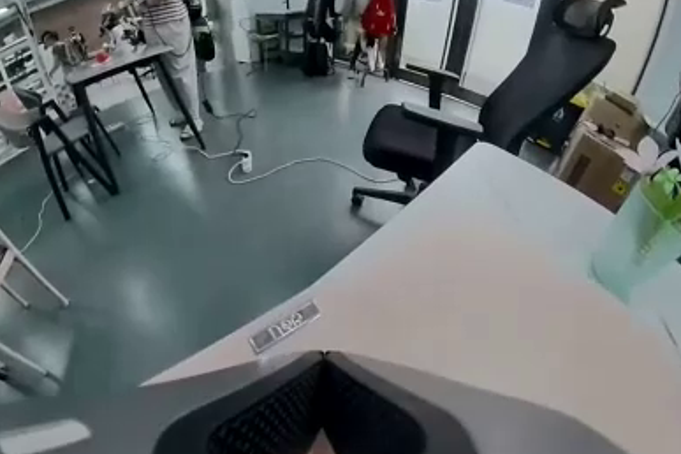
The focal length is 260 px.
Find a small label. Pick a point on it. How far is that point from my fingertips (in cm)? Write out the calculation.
Where the fingertips would meet: at (308, 345), depth ≈ 10.7 cm
Small label: at (287, 326), depth ≈ 17.5 cm
Ahead = object depth - fingertip depth = 17.5 - 10.7 = 6.8 cm
Right of the fingertips ≈ -1.9 cm
Down from the fingertips ≈ 2.0 cm
Distance = sqrt(ahead^2 + right^2 + down^2) = sqrt(6.8^2 + (-1.9)^2 + 2.0^2) = 7.3 cm
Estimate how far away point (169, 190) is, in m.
1.473
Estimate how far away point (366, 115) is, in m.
2.155
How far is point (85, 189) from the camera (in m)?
1.499
